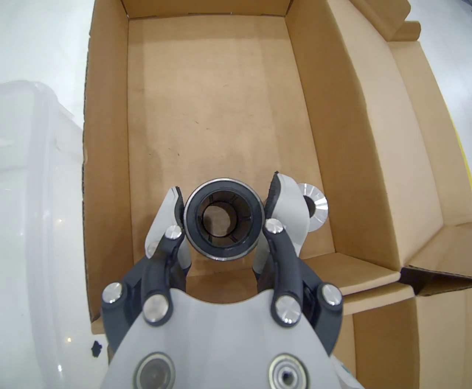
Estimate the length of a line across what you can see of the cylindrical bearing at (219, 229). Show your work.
Physical size ≈ 5.0 cm
Endpoints: (210, 258), (235, 180)
Apparent size = √((235 − 210)² + (258 − 180)²) = 82 px
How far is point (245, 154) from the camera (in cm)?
19.0
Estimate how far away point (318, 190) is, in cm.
13.8
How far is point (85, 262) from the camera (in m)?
0.102
